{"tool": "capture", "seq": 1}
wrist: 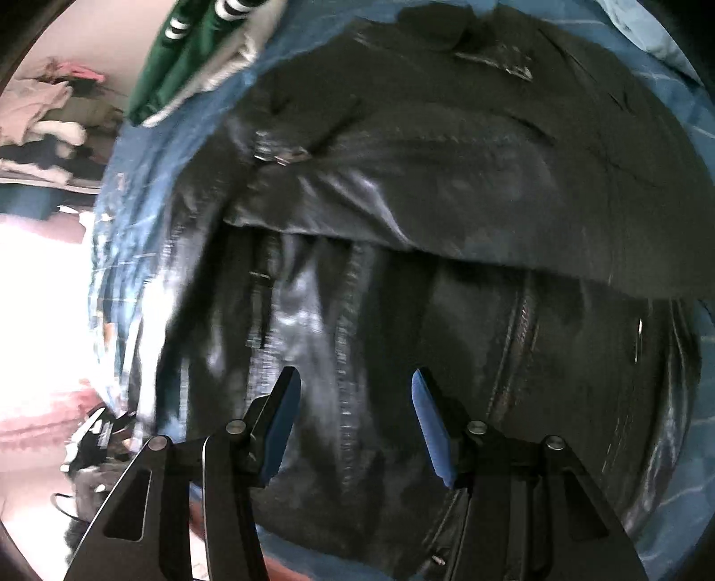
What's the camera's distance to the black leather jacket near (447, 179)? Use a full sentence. From the look of it, the black leather jacket near (447, 179) is 5.9 inches from the camera.
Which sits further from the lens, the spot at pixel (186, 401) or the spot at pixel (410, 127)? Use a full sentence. Comparing how far the spot at pixel (410, 127) and the spot at pixel (186, 401) are from the camera, the farther is the spot at pixel (186, 401).
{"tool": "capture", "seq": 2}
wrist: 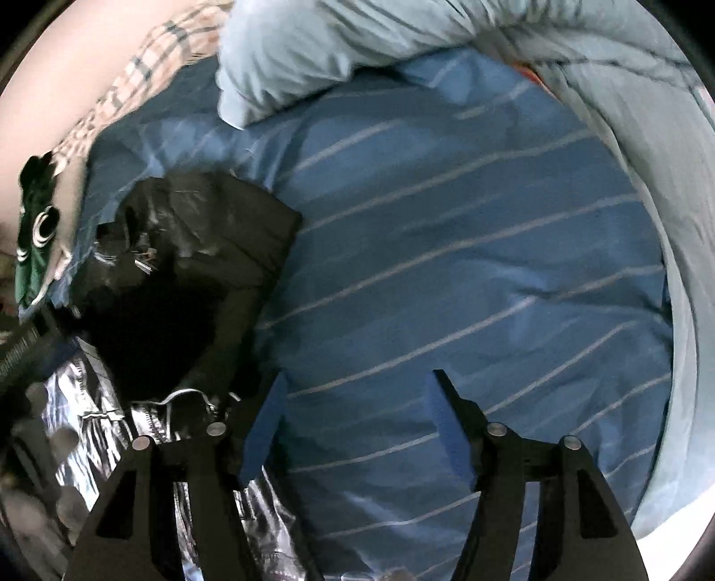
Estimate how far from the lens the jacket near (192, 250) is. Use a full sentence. In this image, the depth of the jacket near (192, 250) is roughly 8.5 inches.
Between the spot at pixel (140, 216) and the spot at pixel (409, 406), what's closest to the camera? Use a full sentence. Weighing the spot at pixel (140, 216) against the spot at pixel (409, 406) for camera distance, the nearer is the spot at pixel (409, 406).
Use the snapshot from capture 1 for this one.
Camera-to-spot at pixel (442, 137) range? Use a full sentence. The depth at the spot at pixel (442, 137) is 6.0 inches.
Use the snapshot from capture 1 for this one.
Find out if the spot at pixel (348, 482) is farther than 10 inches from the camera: No.
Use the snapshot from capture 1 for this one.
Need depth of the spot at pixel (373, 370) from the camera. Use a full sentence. Relative to the camera, the spot at pixel (373, 370) sits at a depth of 6.5 inches.
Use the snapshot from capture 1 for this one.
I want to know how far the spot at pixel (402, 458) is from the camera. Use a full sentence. The spot at pixel (402, 458) sits 6.1 inches from the camera.
